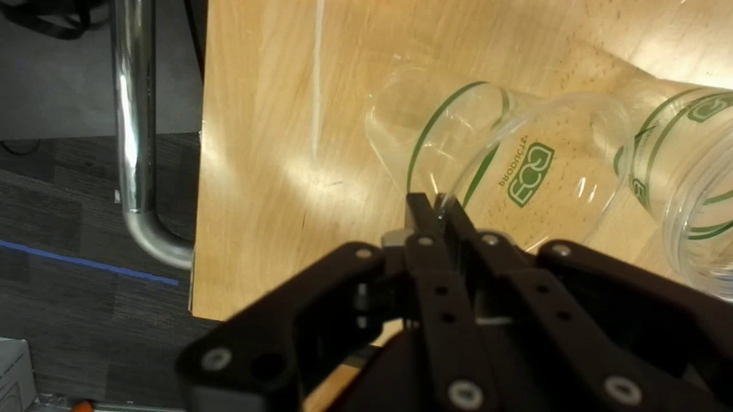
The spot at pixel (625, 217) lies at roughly 31 centimetres from the camera.
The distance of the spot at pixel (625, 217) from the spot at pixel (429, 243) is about 25 centimetres.
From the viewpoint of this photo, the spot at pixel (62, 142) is 123 centimetres away.
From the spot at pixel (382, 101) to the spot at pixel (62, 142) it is 133 centimetres.
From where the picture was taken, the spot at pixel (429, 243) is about 13 centimetres away.
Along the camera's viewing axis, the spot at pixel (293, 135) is 27 centimetres out.
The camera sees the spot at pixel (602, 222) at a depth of 31 centimetres.
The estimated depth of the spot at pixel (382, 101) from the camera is 26 centimetres.
